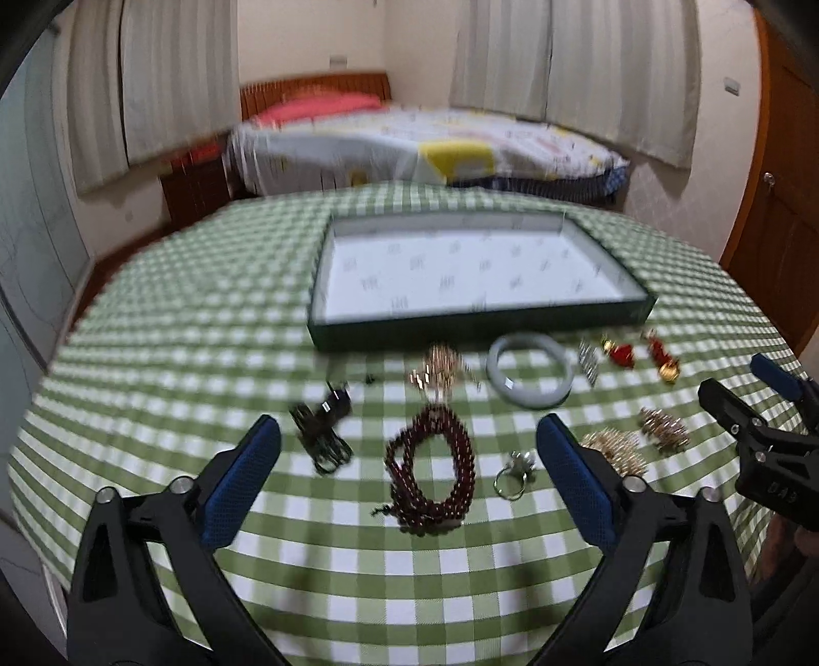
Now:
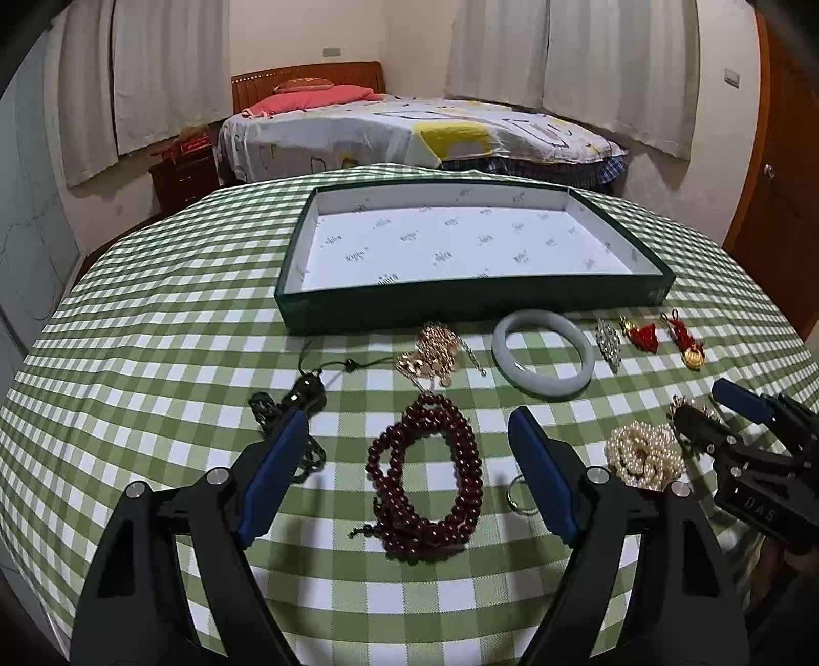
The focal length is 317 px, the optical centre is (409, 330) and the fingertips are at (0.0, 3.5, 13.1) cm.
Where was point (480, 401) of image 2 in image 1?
[475, 410]
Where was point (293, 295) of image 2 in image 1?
[320, 318]
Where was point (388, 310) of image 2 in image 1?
[400, 332]
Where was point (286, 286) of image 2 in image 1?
[312, 309]
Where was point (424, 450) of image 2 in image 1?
[430, 448]
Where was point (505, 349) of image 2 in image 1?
[497, 367]
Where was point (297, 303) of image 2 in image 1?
[323, 325]
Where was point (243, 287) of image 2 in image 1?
[269, 306]
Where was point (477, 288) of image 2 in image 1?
[476, 315]
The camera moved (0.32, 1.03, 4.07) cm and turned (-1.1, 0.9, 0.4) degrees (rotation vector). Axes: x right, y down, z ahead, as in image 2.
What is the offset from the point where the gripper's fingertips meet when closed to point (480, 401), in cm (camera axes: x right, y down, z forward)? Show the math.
Match in image 1: (475, 410)
Lens distortion: too large to triangulate
Estimated depth ≈ 16.6 cm
Right of the camera ≈ 3.9 cm
Down from the camera ≈ 3.9 cm
From the fingertips = (right, down, depth) − fingertips = (3.9, 3.9, 16.6) − (0.0, 3.5, 13.1) = (3.9, 0.4, 3.5) cm
If I closed now, would that point be between the fingertips? no
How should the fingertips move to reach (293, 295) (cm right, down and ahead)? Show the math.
Match in image 1: (320, 318)
Lens distortion: too large to triangulate
Estimated depth ≈ 17.5 cm
Right of the camera ≈ -6.8 cm
Down from the camera ≈ -2.1 cm
From the fingertips = (right, down, depth) − fingertips = (-6.8, -2.1, 17.5) − (0.0, 3.5, 13.1) = (-6.8, -5.6, 4.4) cm
If I closed now, would that point be between the fingertips? no
